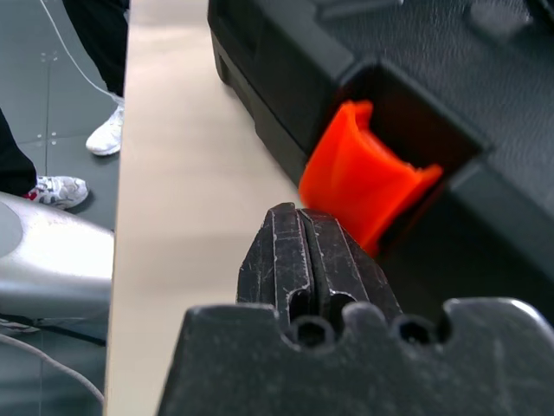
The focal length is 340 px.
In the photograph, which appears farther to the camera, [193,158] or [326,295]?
[193,158]

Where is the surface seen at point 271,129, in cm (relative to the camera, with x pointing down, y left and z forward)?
(-2.8, 0.0, 13.1)

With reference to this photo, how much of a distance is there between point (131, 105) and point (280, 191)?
3.73 inches

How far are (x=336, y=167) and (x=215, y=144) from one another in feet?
0.301

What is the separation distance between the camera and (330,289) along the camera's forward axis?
0.061m

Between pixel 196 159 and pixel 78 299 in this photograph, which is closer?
pixel 196 159

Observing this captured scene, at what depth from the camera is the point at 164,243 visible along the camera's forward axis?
0.445 feet

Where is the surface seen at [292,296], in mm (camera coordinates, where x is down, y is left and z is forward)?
(17, -4, 60)

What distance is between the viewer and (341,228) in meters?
0.082

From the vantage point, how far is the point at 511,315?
0.172 ft

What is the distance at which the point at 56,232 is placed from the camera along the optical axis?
312mm

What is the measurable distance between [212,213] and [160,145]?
4.7 cm

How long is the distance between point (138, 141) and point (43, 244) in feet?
0.676

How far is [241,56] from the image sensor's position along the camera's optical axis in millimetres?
126

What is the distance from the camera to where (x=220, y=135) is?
0.560ft

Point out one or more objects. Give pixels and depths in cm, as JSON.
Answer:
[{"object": "orange latch", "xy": [368, 178], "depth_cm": 8.3}]

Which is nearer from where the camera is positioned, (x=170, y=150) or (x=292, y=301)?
(x=292, y=301)

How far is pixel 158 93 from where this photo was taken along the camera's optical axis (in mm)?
185
